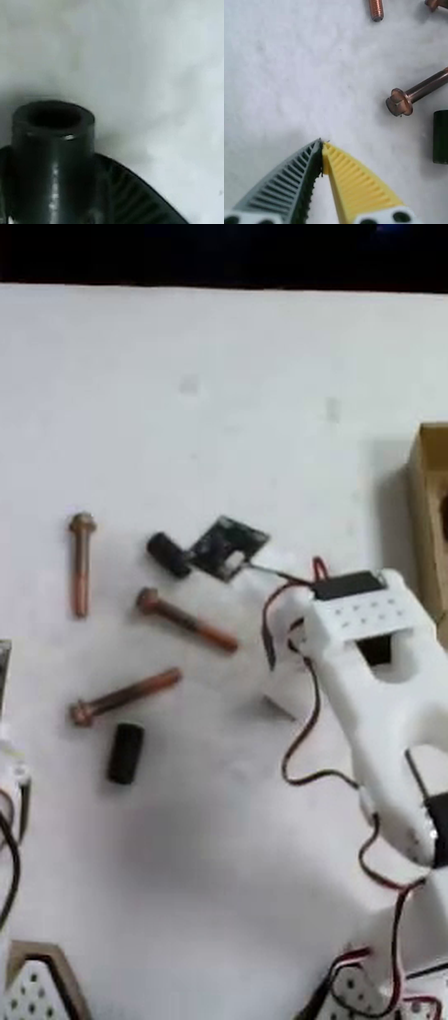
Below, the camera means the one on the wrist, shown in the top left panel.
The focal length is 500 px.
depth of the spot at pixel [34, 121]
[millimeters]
116 mm, roughly.
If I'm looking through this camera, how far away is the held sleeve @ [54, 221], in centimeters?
Depth: 11.3 cm.
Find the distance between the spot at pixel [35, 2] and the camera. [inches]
It's roughly 4.2 in from the lens.
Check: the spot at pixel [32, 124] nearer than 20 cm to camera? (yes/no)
Yes
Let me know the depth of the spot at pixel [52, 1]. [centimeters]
Somewhere near 10.8 cm.
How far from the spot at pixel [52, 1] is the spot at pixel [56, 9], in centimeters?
Just about 0.2 cm.
